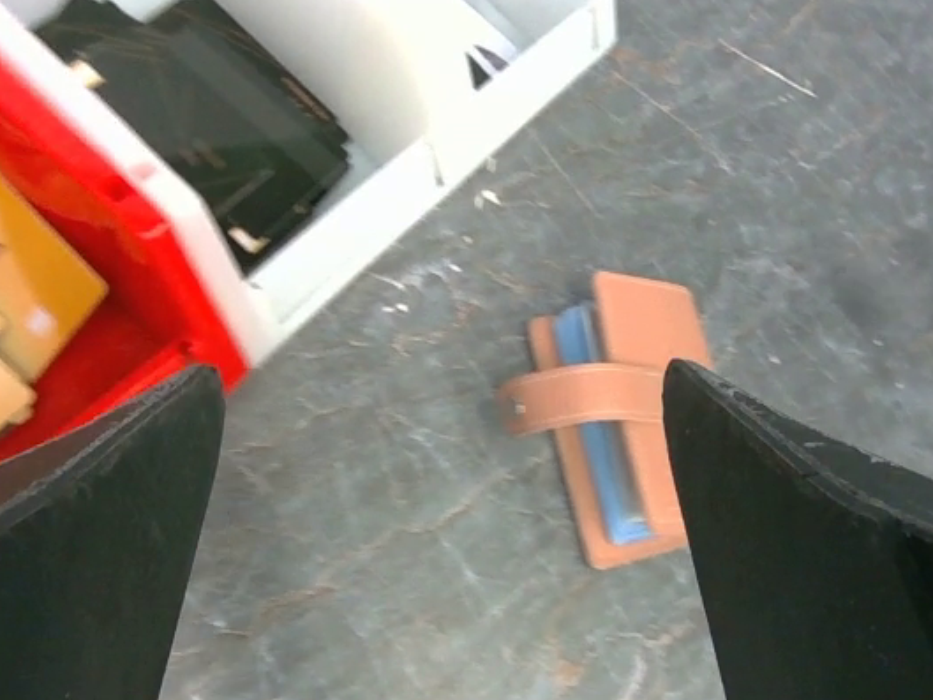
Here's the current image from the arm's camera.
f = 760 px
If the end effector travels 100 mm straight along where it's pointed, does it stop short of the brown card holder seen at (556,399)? No.
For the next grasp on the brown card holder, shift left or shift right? Right.
